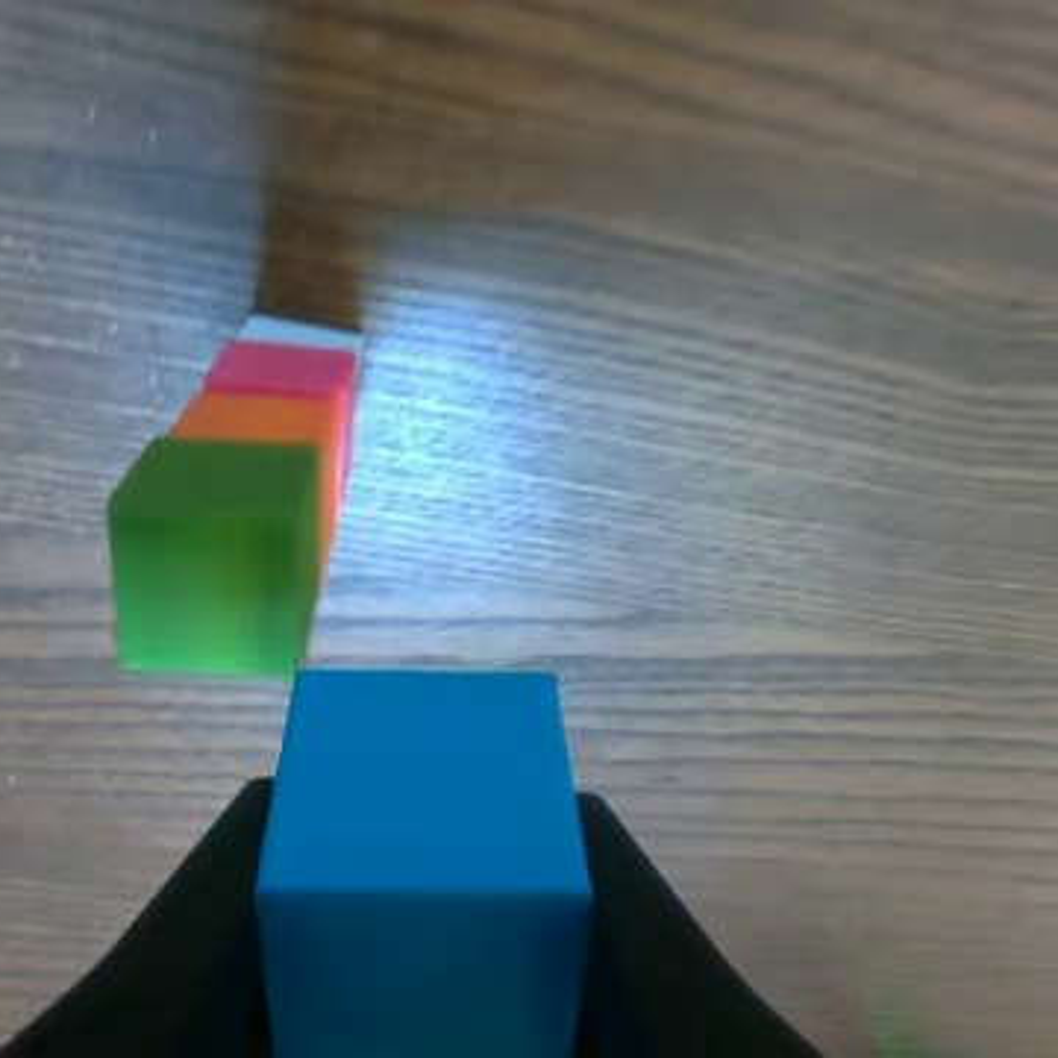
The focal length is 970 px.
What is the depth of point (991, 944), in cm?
30.7
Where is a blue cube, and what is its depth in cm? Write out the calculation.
Pixel: (418, 891)
Edge pixels: (263, 864), (586, 864)
Size in the image = 586 - 263 = 323 px
True size ~ 2.5 cm
Depth = focal length * true size / size in the image = 970 * 2.5 / 323 = 7.5 cm
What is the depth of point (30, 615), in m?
0.255
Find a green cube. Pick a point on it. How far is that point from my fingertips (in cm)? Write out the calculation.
Where the fingertips would meet: at (422, 834), depth ~ 9.9 cm
Green cube: at (218, 498), depth ~ 13.4 cm
Ahead = object depth - fingertip depth = 13.4 - 9.9 = 3.5 cm
Right of the fingertips ~ -2.8 cm
Down from the fingertips ~ -3.6 cm
Straight-line distance = sqrt(ahead**2 + right**2 + down**2) = sqrt(3.5**2 + (-2.8)**2 + (-3.6)**2) = 5.7 cm
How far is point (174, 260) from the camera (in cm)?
21.5
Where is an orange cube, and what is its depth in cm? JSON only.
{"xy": [230, 415], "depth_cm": 16.1}
